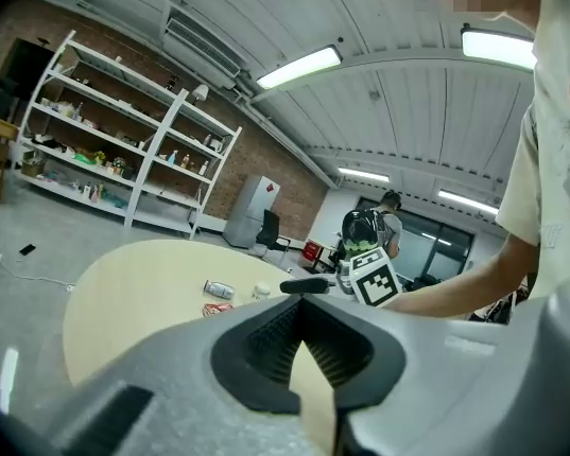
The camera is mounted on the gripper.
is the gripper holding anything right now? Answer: no, it looks empty
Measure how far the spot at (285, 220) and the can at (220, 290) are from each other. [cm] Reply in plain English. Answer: Roughly 421 centimetres in a straight line.
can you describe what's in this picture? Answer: a gripper's dark jaws point toward a round light wood table with a few small items on it, in a room with white shelves, a brick wall and a couple of people.
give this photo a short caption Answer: gripper over a round table in a workshop-like room
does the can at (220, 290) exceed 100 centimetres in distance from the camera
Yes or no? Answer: No.
